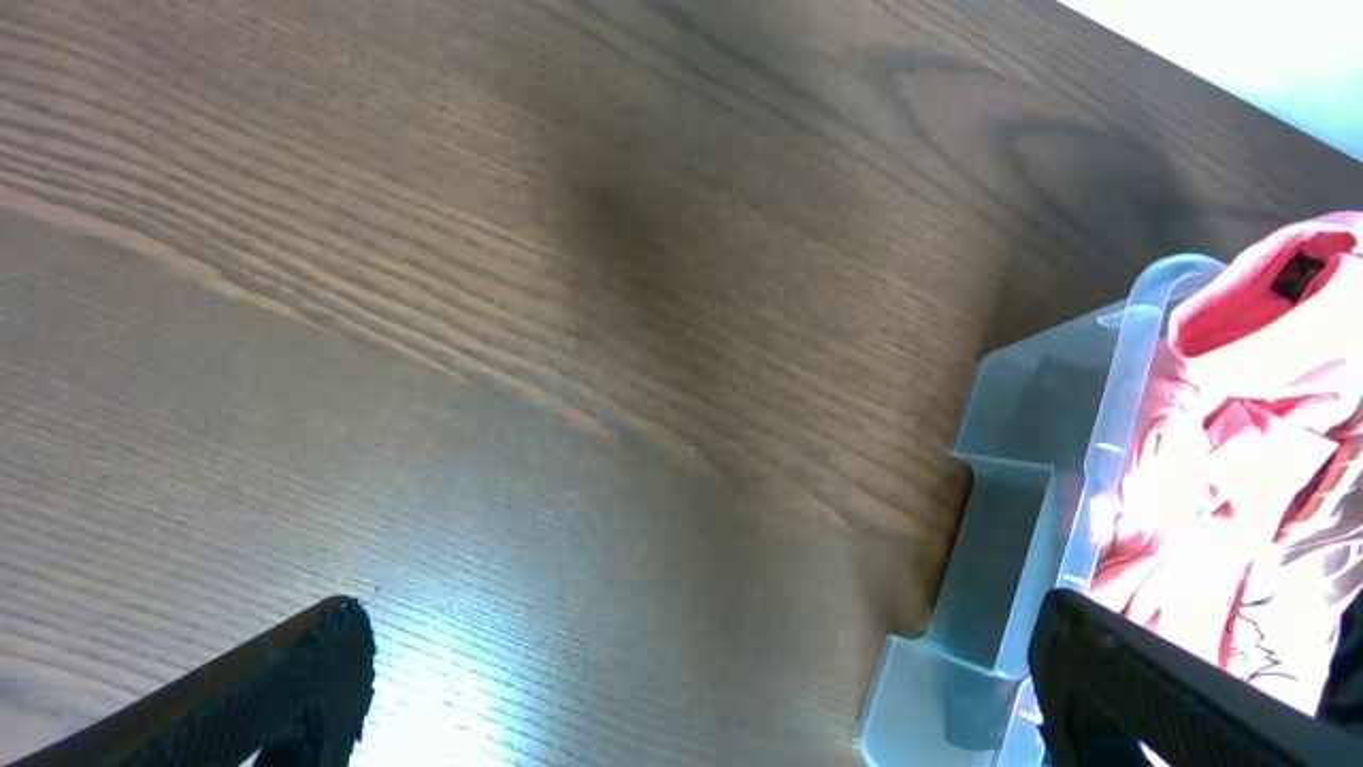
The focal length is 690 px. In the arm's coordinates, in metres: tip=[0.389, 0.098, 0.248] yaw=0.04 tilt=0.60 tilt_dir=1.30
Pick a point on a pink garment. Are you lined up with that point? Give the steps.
Pink garment: at (1227, 493)
Spot straight below the gripper: (573, 509)
Offset right in the picture ≈ 0.233 m
Offset up in the picture ≈ 0.014 m
Picture right, in the arm's axes = (cos(yaw), sin(yaw)) = (cos(0.04), sin(0.04)) = (0.999, 0.040)
Picture up, in the arm's axes = (-sin(yaw), cos(yaw)) = (-0.040, 0.999)
Move = offset right · picture right + offset up · picture up = 0.233 · (0.999, 0.040) + 0.014 · (-0.040, 0.999) = (0.232, 0.023) m
Goal = tip + move = (0.389, 0.098) + (0.232, 0.023) = (0.621, 0.121) m
Length of the move = √(0.232² + 0.023²) = 0.233 m
Lined up (within 0.02 m)? 0.233 ≥ 0.02, so no
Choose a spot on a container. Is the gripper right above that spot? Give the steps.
Container: at (1048, 425)
Spot straight below the gripper: (573, 509)
Offset right in the picture ≈ 0.209 m
Offset up in the picture ≈ 0.043 m
Picture right, in the arm's axes = (cos(yaw), sin(yaw)) = (cos(0.04), sin(0.04)) = (0.999, 0.040)
Picture up, in the arm's axes = (-sin(yaw), cos(yaw)) = (-0.040, 0.999)
Move = offset right · picture right + offset up · picture up = 0.209 · (0.999, 0.040) + 0.043 · (-0.040, 0.999) = (0.207, 0.051) m
Goal = tip + move = (0.389, 0.098) + (0.207, 0.051) = (0.596, 0.149) m
Length of the move = √(0.207² + 0.051²) = 0.213 m
Lined up (within 0.02 m)? 0.213 ≥ 0.02, so no
